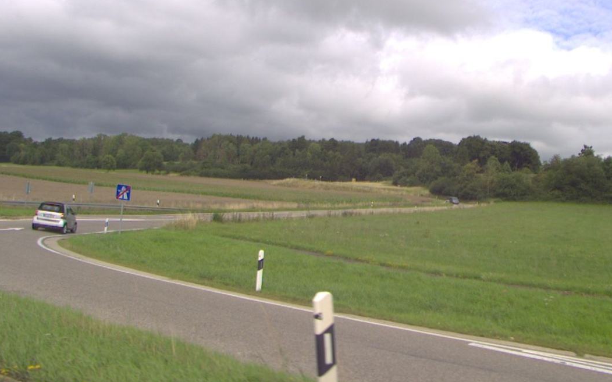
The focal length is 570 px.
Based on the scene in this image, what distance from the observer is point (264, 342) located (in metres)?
7.81

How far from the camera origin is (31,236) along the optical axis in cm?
2649

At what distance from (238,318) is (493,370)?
431 cm

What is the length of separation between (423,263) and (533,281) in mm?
6003

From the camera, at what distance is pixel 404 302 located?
14178mm

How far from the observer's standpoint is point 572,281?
65.8 feet

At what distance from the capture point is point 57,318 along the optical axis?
21.0 ft

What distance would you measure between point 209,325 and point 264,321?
1.19 metres

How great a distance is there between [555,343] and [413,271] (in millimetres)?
8571

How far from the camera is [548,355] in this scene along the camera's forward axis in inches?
360

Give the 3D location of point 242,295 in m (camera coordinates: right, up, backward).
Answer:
(-1.46, -2.36, -13.51)

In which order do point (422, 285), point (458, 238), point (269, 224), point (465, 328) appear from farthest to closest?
point (269, 224) > point (458, 238) > point (422, 285) > point (465, 328)

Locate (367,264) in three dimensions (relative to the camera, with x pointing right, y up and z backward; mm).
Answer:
(2267, -2565, -20607)

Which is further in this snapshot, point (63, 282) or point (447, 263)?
point (447, 263)

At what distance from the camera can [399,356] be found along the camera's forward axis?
7.81 meters

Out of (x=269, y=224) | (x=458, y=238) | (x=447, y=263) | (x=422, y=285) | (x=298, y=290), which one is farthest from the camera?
(x=269, y=224)

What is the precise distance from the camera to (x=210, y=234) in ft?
104

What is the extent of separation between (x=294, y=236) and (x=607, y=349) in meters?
25.0

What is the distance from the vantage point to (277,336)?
8322 millimetres

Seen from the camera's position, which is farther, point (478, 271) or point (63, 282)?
point (478, 271)

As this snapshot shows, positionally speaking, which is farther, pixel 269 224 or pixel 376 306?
pixel 269 224

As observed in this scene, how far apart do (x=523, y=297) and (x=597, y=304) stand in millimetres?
1911

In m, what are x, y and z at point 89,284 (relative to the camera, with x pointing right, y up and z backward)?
(-4.41, -1.88, -12.20)
